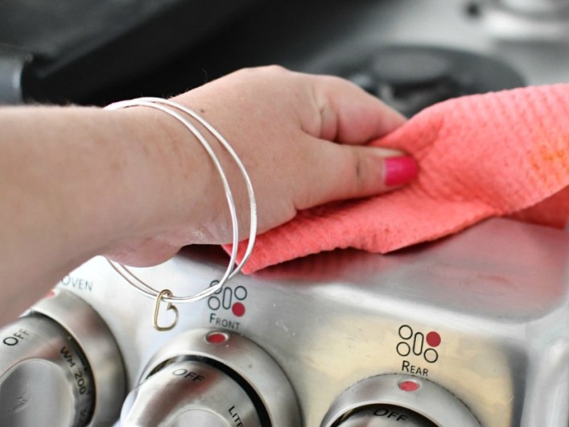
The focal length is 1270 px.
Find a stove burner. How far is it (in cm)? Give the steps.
Position in the image: (418, 73)
Edges: (307, 68), (522, 79)
Size in pixels = √((522 - 307)² + (79 - 68)²) = 215 px
Physical size ≈ 11.3 cm
Distance from the camera = focal length × physical size / size in pixels = 1270 × 11.3 / 215 = 66.7 cm
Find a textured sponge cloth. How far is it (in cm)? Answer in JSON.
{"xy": [473, 171], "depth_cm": 53.7}
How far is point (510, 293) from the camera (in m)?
0.479
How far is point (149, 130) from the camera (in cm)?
45.5
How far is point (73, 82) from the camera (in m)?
0.584
